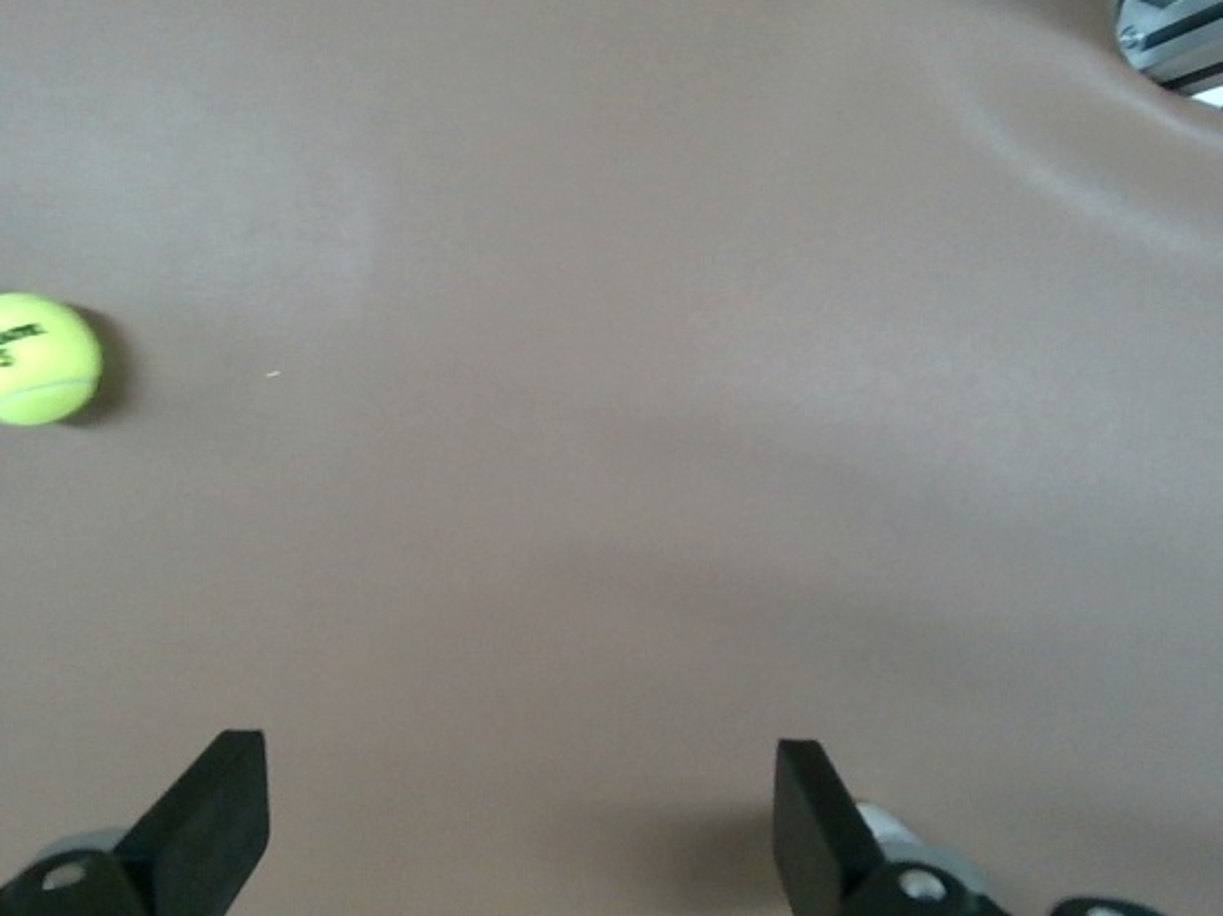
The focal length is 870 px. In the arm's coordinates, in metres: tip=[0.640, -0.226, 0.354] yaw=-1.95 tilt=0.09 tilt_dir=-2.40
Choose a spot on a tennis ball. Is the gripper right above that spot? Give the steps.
Tennis ball: at (18, 352)
Where the gripper would land: (513, 491)
Error right in the image ≈ -0.245 m
Error up in the image ≈ 0.088 m
Image right, in the arm's axes = (cos(yaw), sin(yaw)) = (cos(-1.95), sin(-1.95)) = (-0.370, -0.929)
Image up, in the arm's axes = (-sin(yaw), cos(yaw)) = (0.929, -0.370)
Move = error right × image right + error up × image up = -0.245 × (-0.370, -0.929) + 0.088 × (0.929, -0.370) = (0.172, 0.195) m
Goal = tip + move = (0.640, -0.226) + (0.172, 0.195) = (0.812, -0.031) m
Distance to move = √(0.172² + 0.195²) = 0.260 m
Lined up (within 0.02 m)? 0.260 ≥ 0.02, so no
